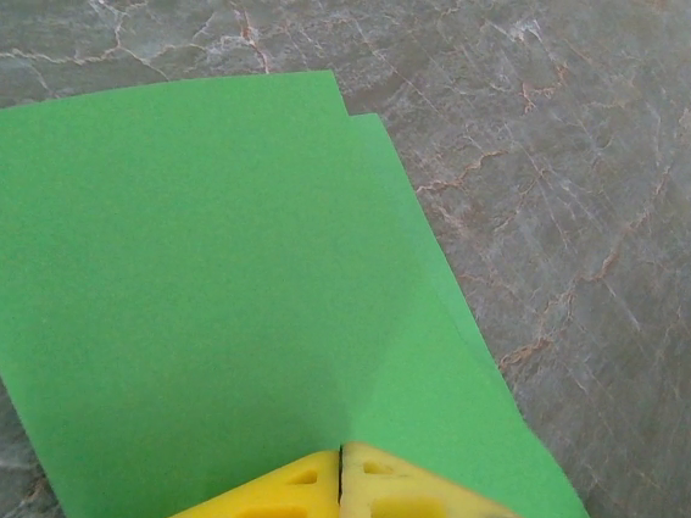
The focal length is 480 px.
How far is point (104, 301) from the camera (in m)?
0.09
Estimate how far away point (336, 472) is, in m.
0.08
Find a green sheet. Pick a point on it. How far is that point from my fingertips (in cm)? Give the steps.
Where the fingertips would meet: pixel (348, 471), depth ≈ 9.4 cm
Green sheet: pixel (211, 291), depth ≈ 9.6 cm
Forward = object depth - fingertip depth = 9.6 - 9.4 = 0.2 cm
Right of the fingertips ≈ -2.8 cm
Down from the fingertips ≈ -3.5 cm
Total distance = sqrt(forward^2 + right^2 + down^2) = sqrt(0.2^2 + (-2.8)^2 + (-3.5)^2) = 4.5 cm
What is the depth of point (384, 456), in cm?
8.5
